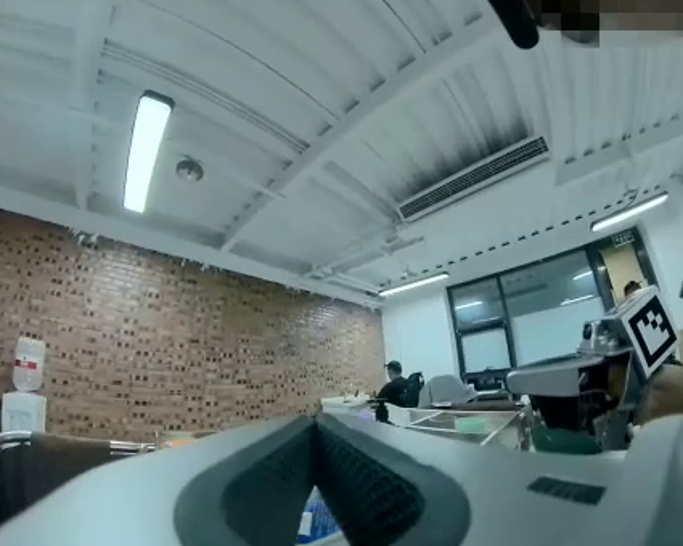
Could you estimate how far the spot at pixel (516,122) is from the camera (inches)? 78.1 in
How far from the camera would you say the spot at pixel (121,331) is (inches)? 83.2 in
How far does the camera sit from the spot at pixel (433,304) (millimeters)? 5415 mm
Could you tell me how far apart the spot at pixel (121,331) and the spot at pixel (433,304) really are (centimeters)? 569.2 cm
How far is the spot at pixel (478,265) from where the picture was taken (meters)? 4.894 m
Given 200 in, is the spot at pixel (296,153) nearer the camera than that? yep
